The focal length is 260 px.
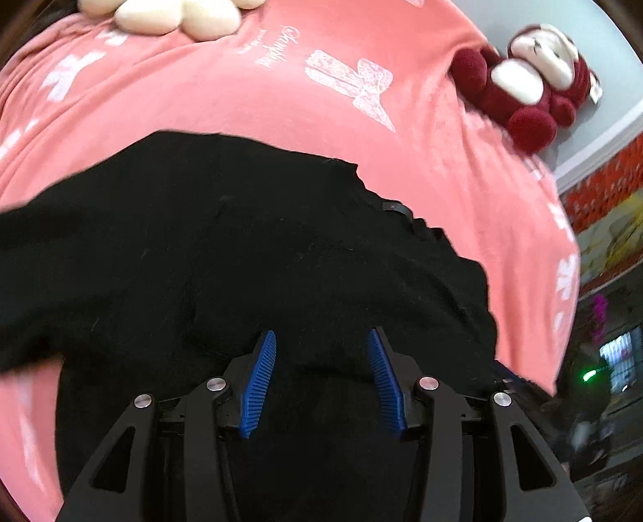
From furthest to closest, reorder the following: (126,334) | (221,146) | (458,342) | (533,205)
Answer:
(533,205) > (458,342) > (221,146) > (126,334)

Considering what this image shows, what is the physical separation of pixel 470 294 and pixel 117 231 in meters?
0.312

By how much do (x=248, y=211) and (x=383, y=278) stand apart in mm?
100

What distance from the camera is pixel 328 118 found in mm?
327

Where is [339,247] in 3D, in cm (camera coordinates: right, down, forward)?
(1.2, -0.9, 17.1)

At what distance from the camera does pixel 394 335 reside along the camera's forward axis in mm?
162

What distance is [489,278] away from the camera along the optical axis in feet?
1.385

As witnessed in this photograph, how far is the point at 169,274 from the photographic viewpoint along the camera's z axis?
0.108 meters

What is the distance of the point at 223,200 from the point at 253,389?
0.352 ft

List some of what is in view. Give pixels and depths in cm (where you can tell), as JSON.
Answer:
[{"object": "cream flower cushion", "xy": [176, 14]}, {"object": "pink bedsheet", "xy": [279, 85], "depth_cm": 32.0}, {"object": "black garment", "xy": [238, 250], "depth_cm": 13.3}]

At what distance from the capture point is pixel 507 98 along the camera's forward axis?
0.502m

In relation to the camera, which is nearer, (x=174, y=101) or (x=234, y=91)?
(x=174, y=101)

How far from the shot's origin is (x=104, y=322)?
8.0 centimetres

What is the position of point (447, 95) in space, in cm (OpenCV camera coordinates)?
(37.0, -49.7, 57.8)

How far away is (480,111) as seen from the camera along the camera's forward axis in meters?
0.618

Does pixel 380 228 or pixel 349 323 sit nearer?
pixel 349 323

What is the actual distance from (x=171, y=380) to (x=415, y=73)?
81.7cm

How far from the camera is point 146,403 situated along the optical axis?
5.9 centimetres
